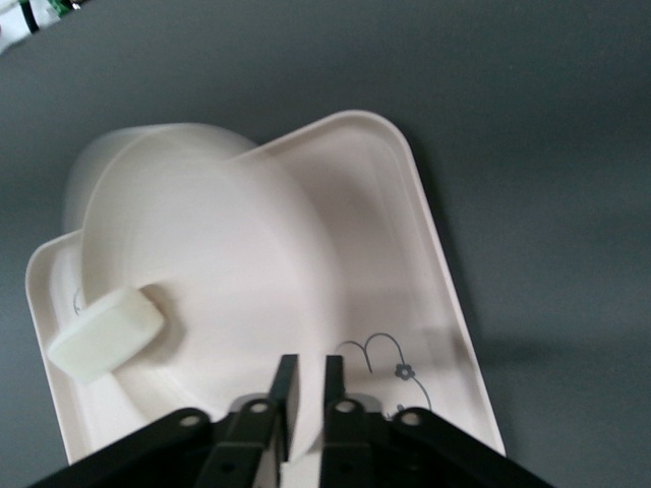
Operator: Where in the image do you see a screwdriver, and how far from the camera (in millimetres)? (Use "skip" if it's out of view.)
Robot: skip
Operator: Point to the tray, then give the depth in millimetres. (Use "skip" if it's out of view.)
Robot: (x=427, y=264), 215 millimetres
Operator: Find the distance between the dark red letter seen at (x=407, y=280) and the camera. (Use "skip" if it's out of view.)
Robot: skip
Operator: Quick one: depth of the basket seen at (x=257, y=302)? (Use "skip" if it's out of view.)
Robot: skip
